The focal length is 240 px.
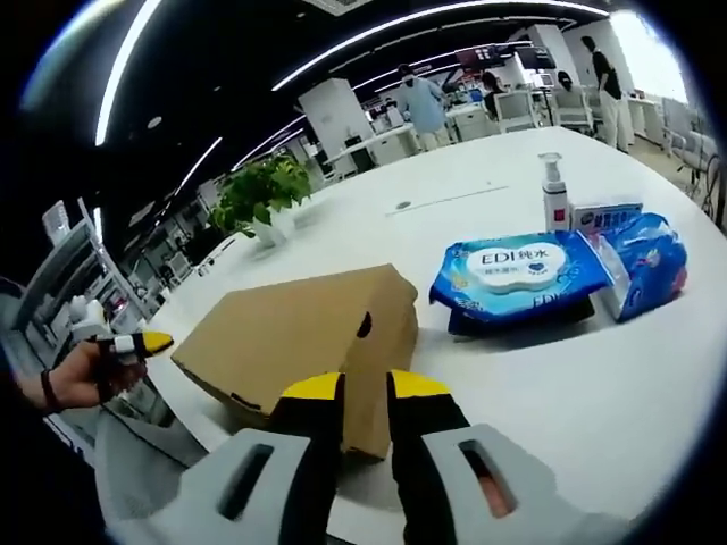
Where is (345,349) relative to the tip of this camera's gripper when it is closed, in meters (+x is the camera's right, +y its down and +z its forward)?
(-0.023, -0.004, 0.018)

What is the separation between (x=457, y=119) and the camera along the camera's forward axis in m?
2.309

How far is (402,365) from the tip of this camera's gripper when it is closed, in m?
0.082

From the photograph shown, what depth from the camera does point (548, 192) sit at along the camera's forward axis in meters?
0.201

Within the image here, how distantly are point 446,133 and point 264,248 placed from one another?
8.410 ft

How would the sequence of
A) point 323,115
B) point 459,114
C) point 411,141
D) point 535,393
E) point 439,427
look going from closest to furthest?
point 439,427 < point 535,393 < point 459,114 < point 411,141 < point 323,115

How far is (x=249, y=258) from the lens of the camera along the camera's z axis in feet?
2.758

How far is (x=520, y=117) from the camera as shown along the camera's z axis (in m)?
1.703

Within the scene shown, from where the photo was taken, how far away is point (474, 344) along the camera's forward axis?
0.207 meters

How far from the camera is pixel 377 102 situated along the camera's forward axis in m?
5.103

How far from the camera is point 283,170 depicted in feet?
2.215

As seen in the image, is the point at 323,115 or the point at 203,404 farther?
the point at 323,115

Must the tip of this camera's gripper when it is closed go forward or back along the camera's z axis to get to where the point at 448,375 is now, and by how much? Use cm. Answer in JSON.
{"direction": "forward", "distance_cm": 6.7}

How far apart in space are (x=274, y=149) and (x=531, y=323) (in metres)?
6.559

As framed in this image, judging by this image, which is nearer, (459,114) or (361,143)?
(459,114)

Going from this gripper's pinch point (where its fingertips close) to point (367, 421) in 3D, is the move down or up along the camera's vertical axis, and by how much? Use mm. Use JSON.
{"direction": "down", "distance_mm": 49}

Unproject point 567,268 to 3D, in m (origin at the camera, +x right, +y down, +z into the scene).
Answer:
(0.188, 0.000, 0.163)

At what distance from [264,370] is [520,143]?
0.900 metres

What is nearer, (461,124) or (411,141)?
(461,124)

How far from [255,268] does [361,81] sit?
6.168m

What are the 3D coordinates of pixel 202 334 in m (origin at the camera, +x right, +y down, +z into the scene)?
(-0.191, 0.078, 0.227)

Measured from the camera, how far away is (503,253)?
22.4cm

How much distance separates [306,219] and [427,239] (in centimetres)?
58.4

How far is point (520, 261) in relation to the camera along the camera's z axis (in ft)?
0.663

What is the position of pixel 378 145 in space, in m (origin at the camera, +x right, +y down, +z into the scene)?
(0.190, -1.655, 2.922)

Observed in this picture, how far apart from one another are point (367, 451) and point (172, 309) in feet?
4.211

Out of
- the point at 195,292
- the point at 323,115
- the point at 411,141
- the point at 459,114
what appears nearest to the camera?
the point at 195,292
